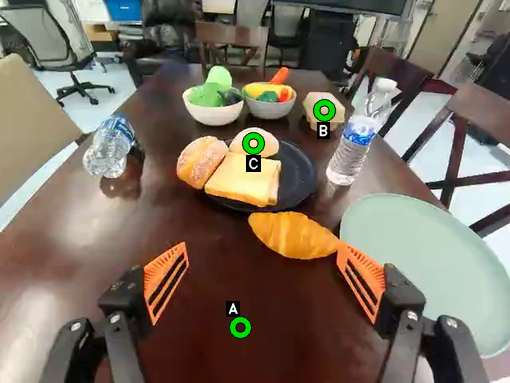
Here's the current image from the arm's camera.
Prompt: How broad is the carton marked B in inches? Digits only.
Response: 4.2

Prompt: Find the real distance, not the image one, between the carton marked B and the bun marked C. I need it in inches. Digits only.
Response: 10.1

